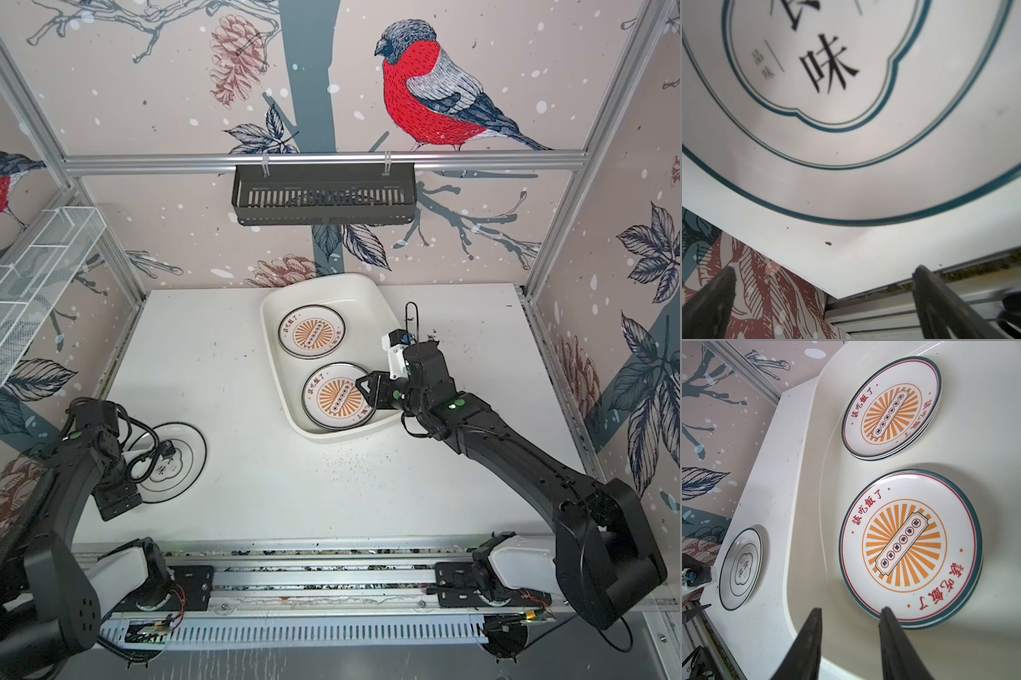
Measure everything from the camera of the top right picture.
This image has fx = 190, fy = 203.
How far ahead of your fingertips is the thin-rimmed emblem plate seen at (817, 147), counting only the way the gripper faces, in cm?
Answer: 2.8 cm
